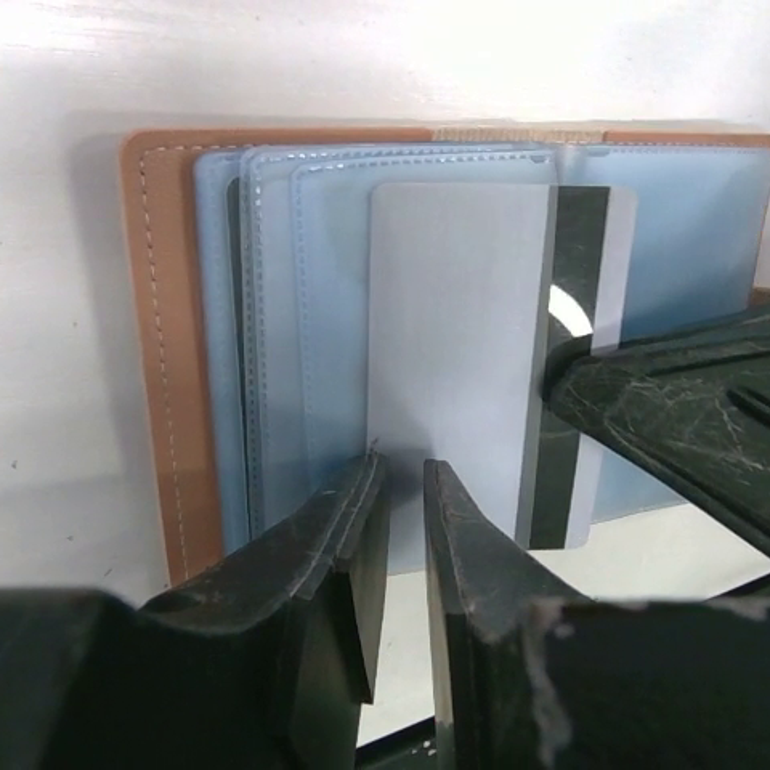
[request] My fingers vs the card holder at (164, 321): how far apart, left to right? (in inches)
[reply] left by 1.7 inches
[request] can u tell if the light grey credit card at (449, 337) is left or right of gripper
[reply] right
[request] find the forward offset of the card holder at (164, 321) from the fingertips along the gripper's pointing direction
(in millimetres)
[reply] 7 millimetres
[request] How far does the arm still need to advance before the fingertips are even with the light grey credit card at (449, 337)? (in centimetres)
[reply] 1.9 centimetres
